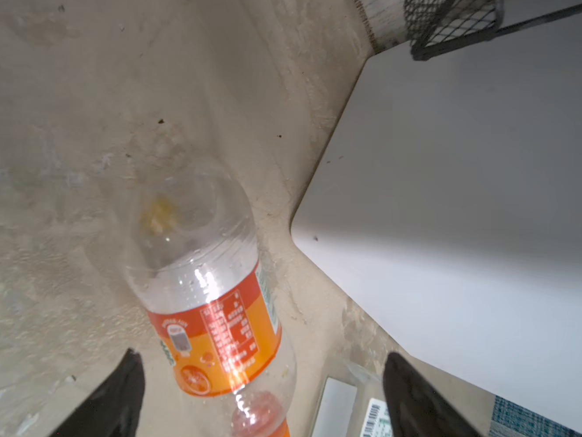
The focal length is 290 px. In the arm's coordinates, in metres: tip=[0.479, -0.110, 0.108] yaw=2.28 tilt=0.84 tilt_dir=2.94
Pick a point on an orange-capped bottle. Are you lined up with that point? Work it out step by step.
Orange-capped bottle: at (211, 307)
Spot straight below the gripper: (208, 334)
Offset right in the image ≈ 0.000 m
Offset up in the image ≈ 0.009 m
Image right, in the arm's axes = (cos(yaw), sin(yaw)) = (cos(2.28), sin(2.28)) = (-0.651, 0.759)
Image up, in the arm's axes = (-sin(yaw), cos(yaw)) = (-0.759, -0.651)
Move = offset right * image right + offset up * image up = 0.000 * (-0.651, 0.759) + 0.009 * (-0.759, -0.651) = (-0.007, -0.006) m
Goal = tip + move = (0.479, -0.110) + (-0.007, -0.006) = (0.472, -0.116) m
Distance to move = sqrt((-0.007)^2 + (-0.006)^2) = 0.009 m
Lined up (within 0.02 m)? 0.009 < 0.02, so yes
